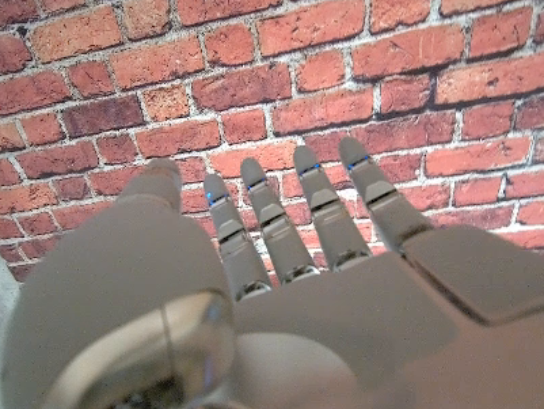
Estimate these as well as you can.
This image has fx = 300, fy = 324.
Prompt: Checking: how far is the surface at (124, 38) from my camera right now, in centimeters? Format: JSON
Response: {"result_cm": 53.1}

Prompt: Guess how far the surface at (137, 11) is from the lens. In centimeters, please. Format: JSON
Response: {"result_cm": 51.1}

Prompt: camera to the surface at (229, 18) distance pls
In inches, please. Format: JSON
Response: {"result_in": 20.1}

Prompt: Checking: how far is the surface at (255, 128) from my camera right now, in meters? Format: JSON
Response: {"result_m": 0.595}

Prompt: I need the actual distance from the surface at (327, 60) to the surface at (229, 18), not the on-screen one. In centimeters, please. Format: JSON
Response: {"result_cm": 18.2}

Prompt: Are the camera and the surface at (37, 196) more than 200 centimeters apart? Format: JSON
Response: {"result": false}

